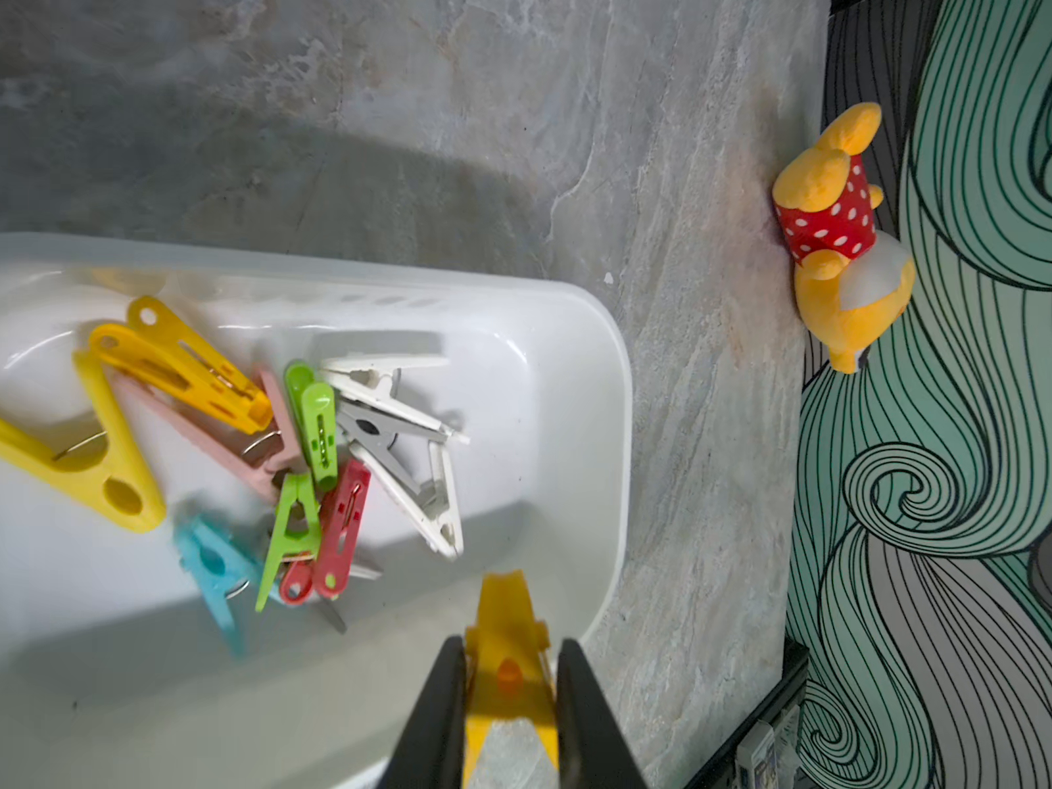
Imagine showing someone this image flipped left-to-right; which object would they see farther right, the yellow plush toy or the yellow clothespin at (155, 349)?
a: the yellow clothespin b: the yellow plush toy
a
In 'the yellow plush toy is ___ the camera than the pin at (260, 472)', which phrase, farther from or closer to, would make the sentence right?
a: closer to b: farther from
b
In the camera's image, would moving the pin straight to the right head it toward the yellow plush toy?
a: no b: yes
b
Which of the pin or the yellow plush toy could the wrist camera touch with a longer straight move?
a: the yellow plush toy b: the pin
a
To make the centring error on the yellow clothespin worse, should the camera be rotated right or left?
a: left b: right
b
